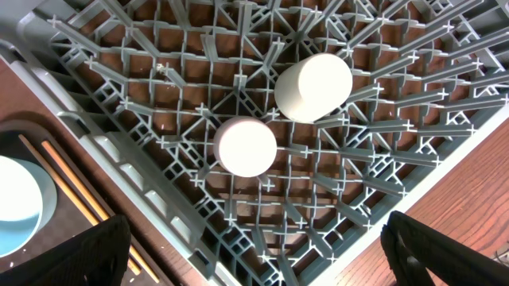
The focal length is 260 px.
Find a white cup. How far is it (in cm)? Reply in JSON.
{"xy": [313, 84], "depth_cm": 25.7}
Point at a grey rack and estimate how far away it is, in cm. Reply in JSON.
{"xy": [50, 52], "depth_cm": 32.1}
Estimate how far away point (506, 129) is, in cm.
38.7
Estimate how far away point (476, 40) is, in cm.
35.9
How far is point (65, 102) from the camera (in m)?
0.264
